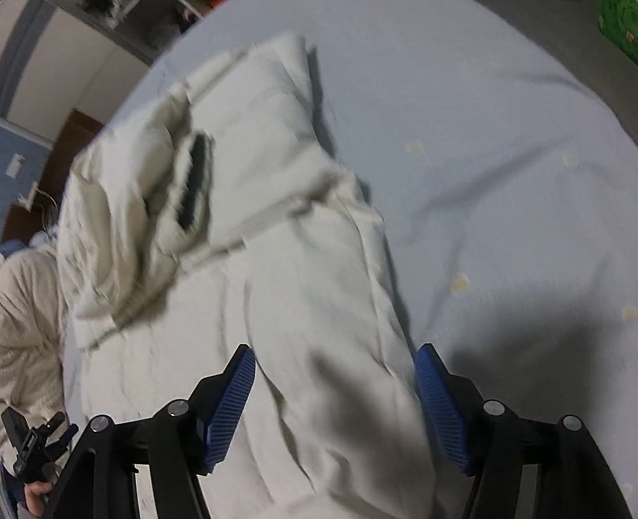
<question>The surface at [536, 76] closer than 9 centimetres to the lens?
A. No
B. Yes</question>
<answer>A</answer>
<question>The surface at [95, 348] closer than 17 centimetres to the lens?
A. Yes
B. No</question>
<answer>B</answer>
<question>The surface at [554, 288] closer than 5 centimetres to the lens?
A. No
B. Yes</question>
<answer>A</answer>
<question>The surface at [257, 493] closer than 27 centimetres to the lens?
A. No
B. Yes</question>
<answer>B</answer>
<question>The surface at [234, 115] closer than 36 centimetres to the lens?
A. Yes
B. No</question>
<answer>A</answer>
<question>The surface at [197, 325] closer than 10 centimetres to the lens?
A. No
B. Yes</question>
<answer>A</answer>
